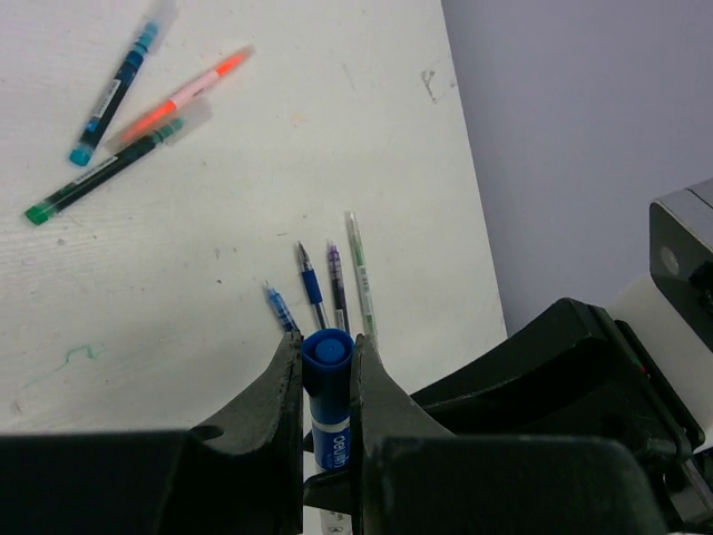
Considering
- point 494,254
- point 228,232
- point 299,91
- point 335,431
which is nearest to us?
point 335,431

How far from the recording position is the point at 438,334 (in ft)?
1.72

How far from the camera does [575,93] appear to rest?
599 millimetres

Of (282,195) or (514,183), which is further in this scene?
(514,183)

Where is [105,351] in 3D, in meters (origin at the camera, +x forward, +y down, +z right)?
(0.249, 0.047, -0.150)

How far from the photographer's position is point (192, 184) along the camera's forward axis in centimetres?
30.4

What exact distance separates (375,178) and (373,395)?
39.5 centimetres

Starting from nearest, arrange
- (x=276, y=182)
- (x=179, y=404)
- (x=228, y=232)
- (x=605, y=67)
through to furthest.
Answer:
1. (x=179, y=404)
2. (x=228, y=232)
3. (x=276, y=182)
4. (x=605, y=67)

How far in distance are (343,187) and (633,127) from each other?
16.38 inches

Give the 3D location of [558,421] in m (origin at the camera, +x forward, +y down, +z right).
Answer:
(0.142, 0.050, 0.064)

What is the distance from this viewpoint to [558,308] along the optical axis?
0.16 metres

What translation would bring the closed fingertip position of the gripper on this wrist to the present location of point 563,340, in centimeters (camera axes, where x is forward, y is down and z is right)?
(0.7, 0.1, 8.0)

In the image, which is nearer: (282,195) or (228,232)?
(228,232)

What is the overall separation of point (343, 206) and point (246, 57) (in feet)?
0.50

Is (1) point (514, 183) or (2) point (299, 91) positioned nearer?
(2) point (299, 91)

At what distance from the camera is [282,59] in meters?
0.38

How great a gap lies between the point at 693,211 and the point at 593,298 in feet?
1.88

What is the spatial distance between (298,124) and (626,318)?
1.027 ft

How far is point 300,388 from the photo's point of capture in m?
0.10

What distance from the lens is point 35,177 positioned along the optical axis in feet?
0.77

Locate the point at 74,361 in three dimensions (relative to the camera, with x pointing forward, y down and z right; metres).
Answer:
(0.237, 0.050, -0.160)

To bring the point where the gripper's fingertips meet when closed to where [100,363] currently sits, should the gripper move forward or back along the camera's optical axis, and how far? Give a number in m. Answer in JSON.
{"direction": "forward", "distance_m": 0.099}

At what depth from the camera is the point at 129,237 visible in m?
0.27

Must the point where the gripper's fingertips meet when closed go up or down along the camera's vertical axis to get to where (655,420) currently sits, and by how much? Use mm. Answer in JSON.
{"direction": "down", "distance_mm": 20}

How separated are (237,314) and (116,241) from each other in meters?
0.10

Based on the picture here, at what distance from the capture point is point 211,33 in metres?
0.33

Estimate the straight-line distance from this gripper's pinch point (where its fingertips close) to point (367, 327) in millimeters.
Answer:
278
